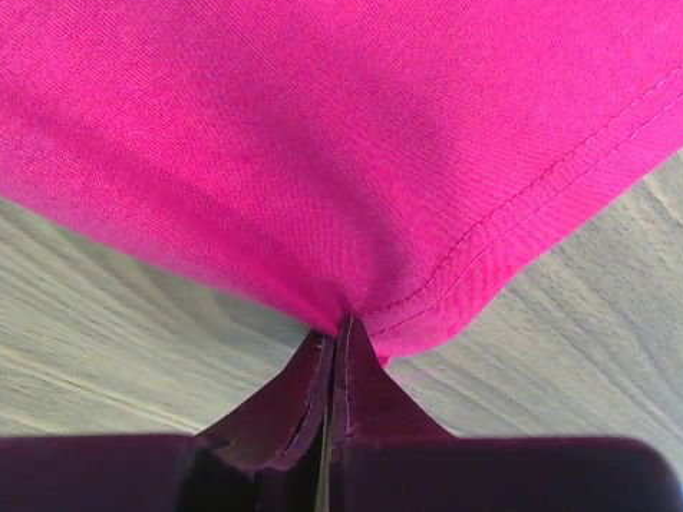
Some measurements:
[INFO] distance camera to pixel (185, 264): 5 in
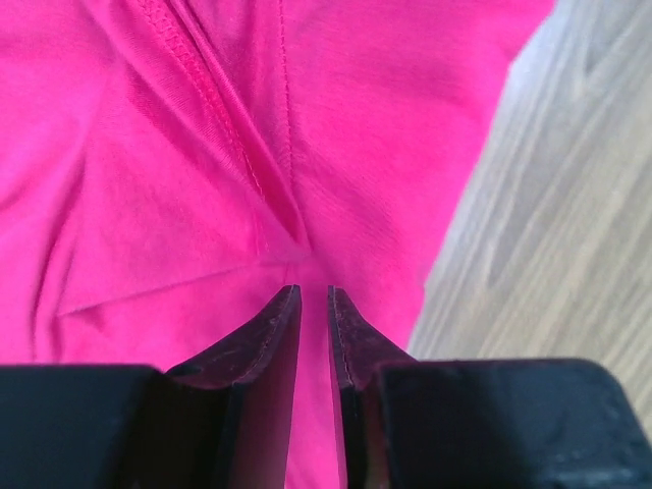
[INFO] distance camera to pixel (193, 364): 3 in
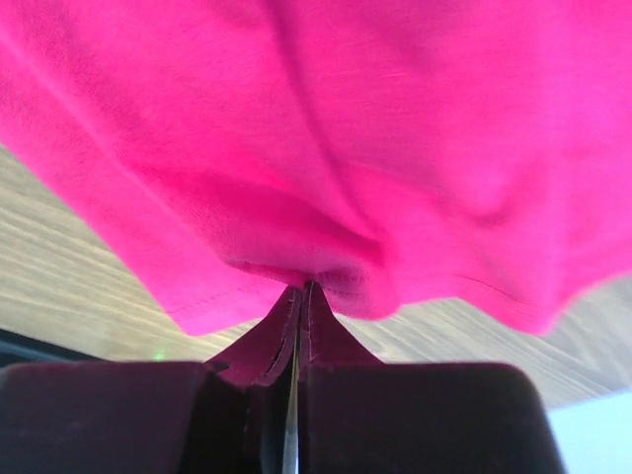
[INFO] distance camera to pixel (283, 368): 3 in
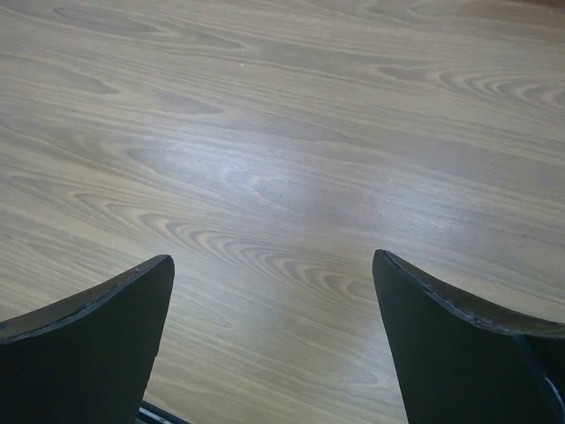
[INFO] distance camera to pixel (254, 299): 14 in
